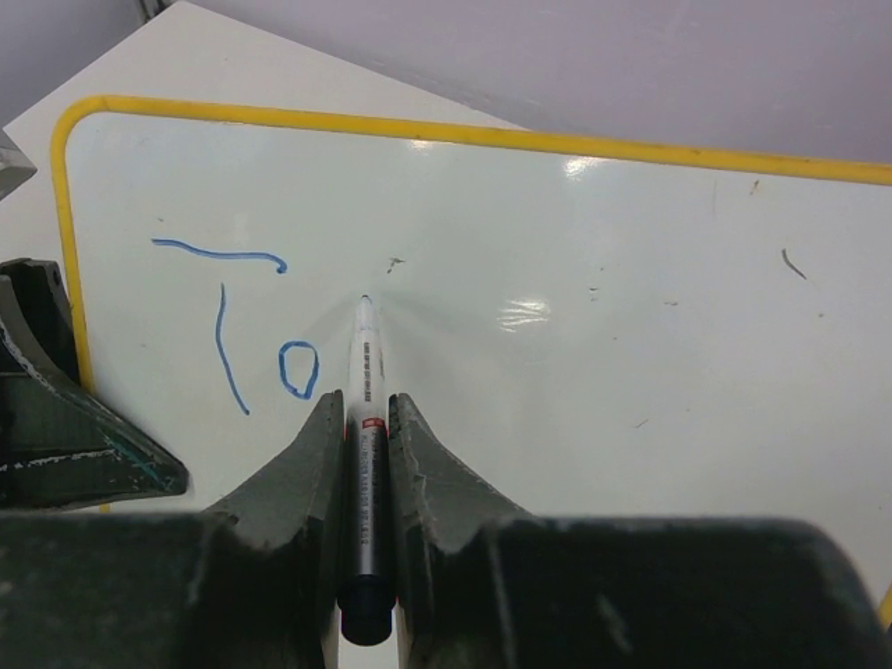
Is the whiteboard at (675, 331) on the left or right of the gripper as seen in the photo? Right!
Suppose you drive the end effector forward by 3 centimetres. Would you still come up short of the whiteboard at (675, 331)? Yes
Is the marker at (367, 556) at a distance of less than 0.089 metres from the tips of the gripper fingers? Yes
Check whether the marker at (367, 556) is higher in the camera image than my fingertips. No
